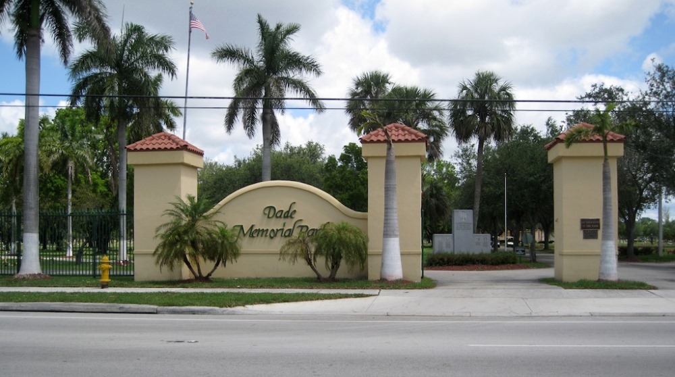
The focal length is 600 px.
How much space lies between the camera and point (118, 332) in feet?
36.4

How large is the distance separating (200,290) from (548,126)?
36.5 metres

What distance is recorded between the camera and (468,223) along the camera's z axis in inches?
1243

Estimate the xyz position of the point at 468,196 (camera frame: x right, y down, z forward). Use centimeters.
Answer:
(870, 56, 4000)

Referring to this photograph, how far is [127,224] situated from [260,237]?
4800mm

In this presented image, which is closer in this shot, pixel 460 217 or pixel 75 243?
pixel 460 217

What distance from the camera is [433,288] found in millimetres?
18297

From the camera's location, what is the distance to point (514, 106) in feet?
109

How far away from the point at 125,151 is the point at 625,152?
27742mm

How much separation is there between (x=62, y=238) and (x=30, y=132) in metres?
4.97

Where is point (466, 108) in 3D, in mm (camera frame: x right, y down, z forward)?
(7073, -4400, 33031)

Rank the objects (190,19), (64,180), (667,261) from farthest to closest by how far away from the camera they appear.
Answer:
(64,180) → (667,261) → (190,19)

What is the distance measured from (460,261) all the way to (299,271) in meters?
11.9

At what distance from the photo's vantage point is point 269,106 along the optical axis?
97.6 ft

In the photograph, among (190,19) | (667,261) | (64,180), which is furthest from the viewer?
(64,180)

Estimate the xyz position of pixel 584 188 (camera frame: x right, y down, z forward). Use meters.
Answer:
(7.90, 0.01, 19.19)

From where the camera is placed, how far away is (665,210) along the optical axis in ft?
207

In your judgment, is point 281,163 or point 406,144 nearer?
point 406,144

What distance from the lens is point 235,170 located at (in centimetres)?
5338

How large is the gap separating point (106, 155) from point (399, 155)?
39.2 metres

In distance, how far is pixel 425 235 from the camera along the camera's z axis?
243 ft

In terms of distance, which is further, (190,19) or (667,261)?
(667,261)

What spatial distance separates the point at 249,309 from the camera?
1430cm
